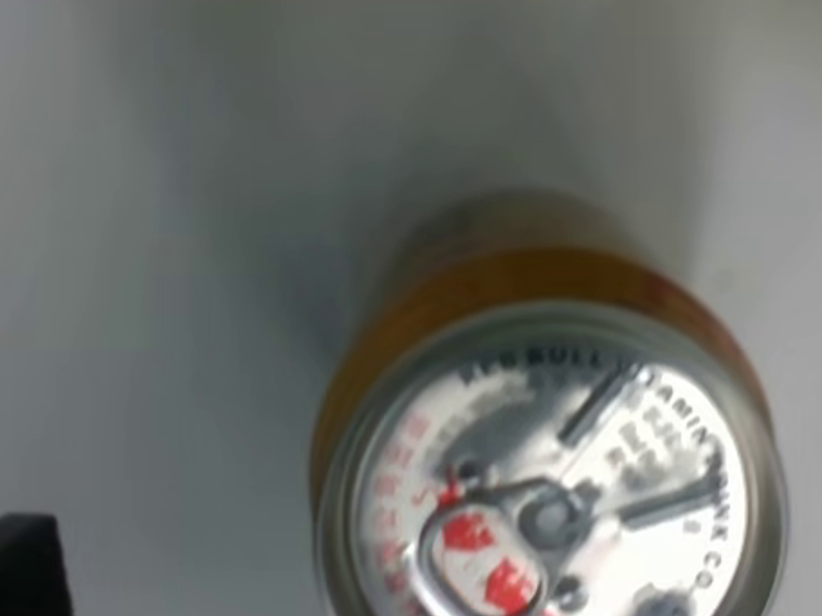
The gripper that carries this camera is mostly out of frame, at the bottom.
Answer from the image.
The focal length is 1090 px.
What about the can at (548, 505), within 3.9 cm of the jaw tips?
Yes
